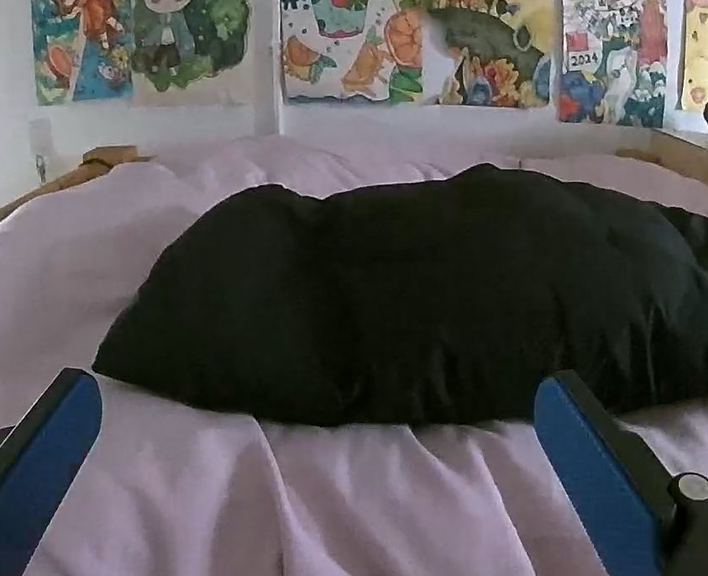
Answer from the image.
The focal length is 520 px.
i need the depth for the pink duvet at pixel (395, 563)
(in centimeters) Estimated at 21.7 centimeters.
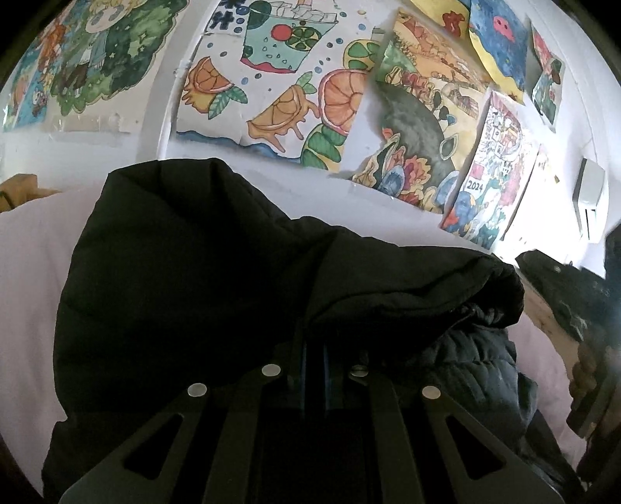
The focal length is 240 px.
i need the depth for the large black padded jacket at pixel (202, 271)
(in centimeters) Estimated at 16.3 centimeters.
